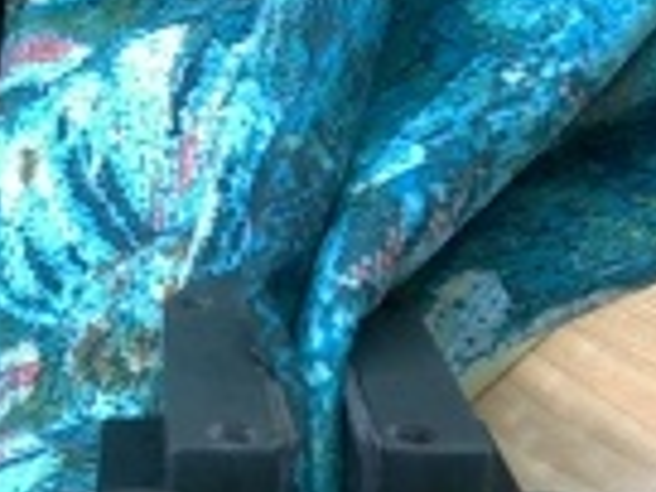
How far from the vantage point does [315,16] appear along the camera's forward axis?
0.357 ft

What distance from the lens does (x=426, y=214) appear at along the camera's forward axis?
10.4cm

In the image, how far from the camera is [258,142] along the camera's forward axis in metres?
0.108

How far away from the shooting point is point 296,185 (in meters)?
0.107

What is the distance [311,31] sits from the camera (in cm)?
10.8

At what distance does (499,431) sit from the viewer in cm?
29.3

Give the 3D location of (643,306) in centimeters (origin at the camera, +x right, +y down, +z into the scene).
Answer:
(8.8, 1.8, 31.2)

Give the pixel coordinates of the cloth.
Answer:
(426, 36)

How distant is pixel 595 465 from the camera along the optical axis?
0.276 metres

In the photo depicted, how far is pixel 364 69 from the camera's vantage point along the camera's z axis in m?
0.111
